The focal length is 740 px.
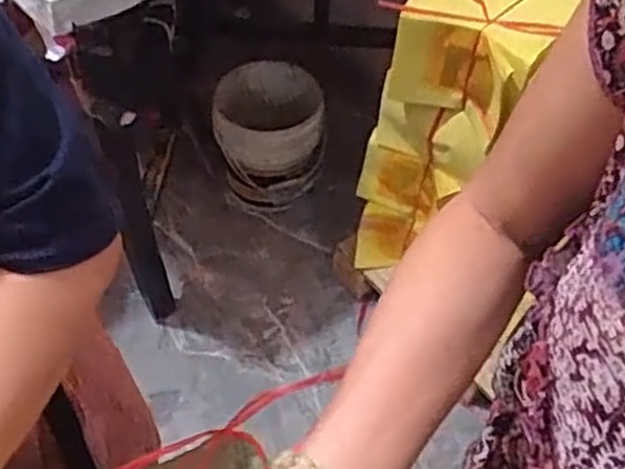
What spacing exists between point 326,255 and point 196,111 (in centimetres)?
44.7

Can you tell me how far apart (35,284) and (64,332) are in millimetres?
51

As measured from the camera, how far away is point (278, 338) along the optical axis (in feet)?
5.194

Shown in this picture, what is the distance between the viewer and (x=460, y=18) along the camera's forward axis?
1.105 meters

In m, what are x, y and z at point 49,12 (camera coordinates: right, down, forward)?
(-0.338, -0.286, 0.943)

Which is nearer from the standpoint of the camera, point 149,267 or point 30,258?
point 30,258

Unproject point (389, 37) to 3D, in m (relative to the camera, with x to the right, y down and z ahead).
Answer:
(0.176, -0.449, 1.699)

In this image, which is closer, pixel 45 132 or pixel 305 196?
pixel 45 132

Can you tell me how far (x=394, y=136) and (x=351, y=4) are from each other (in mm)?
421

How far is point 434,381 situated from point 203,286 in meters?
1.279

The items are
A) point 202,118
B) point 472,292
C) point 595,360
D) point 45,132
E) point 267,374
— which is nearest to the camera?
point 595,360

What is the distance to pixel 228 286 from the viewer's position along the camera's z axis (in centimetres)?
164.1

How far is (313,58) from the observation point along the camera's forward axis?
1.665 m

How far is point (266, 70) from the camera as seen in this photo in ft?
5.523

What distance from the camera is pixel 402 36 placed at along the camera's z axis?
1.115 metres

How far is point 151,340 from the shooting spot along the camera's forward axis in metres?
1.546

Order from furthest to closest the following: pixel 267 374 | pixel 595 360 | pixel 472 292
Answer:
1. pixel 267 374
2. pixel 472 292
3. pixel 595 360

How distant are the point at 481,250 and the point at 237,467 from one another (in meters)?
0.313

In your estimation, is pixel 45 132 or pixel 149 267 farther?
pixel 149 267

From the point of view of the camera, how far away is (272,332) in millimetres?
1588

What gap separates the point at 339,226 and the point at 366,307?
0.723 ft

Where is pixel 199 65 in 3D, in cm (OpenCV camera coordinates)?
(-24.7, -36.9, 161.1)

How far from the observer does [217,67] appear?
1.660 m
